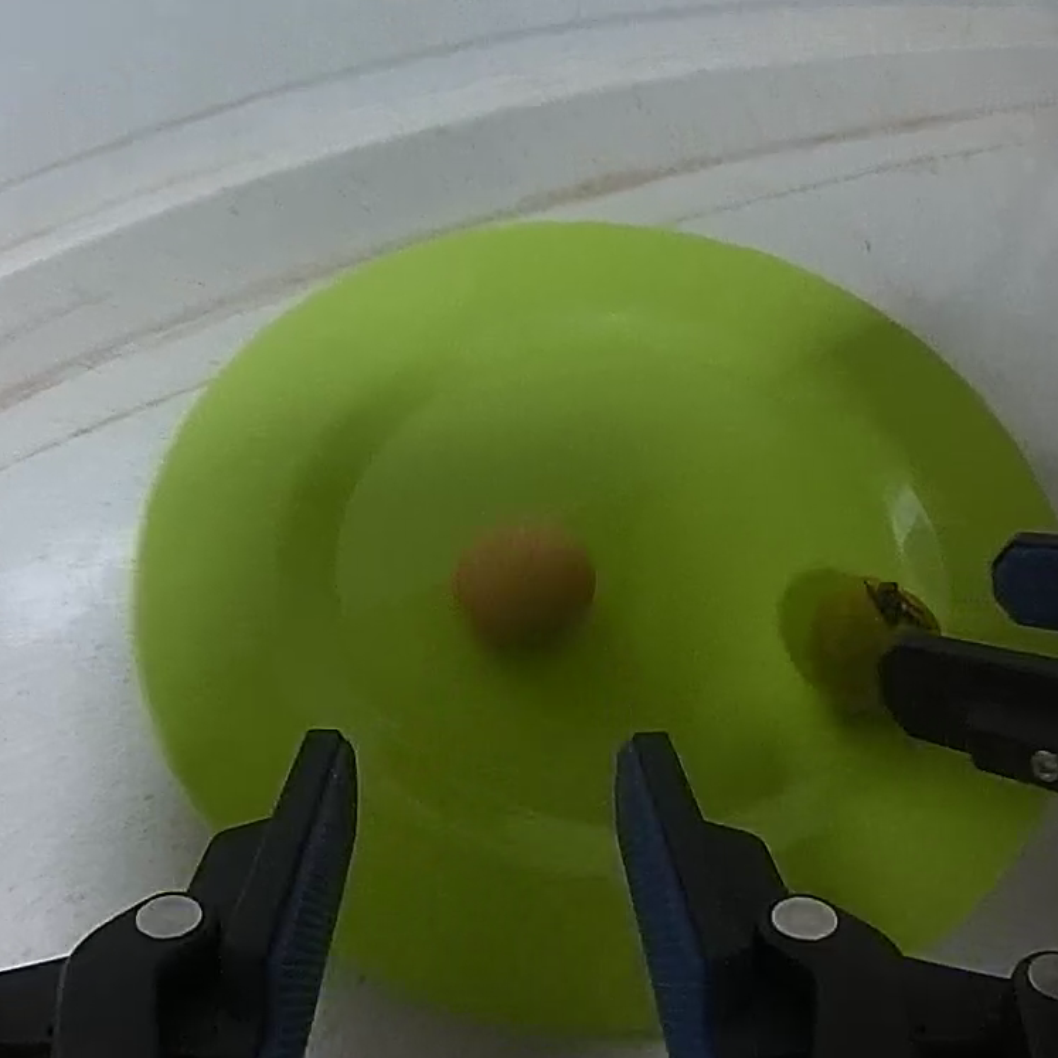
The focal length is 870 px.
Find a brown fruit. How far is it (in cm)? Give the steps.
Location: (523, 579)
Edges: (466, 618), (584, 548)
Size in pixels = √((584 - 466)² + (618 - 548)²) = 137 px
Actual size ≈ 2.8 cm
Distance from the camera = focal length · actual size / size in pixels = 870 · 2.8 / 137 = 17.8 cm
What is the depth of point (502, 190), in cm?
27.9
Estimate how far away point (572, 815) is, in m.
0.161
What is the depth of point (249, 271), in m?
0.255
